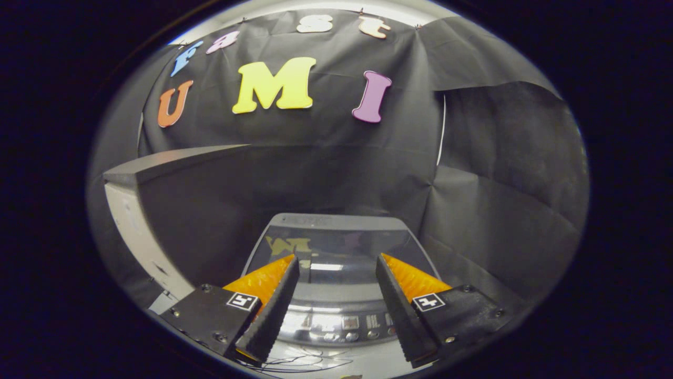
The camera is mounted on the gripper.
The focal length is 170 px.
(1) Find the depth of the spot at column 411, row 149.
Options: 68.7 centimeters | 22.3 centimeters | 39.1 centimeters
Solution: 68.7 centimeters
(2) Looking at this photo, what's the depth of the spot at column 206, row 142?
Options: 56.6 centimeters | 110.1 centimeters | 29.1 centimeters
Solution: 56.6 centimeters
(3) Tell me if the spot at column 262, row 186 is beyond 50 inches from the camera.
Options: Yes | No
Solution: No
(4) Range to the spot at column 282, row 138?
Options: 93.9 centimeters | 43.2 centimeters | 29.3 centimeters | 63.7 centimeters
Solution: 63.7 centimeters
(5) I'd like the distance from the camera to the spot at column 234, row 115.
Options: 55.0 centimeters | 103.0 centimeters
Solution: 55.0 centimeters
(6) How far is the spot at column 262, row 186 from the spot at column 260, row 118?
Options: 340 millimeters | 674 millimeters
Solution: 340 millimeters
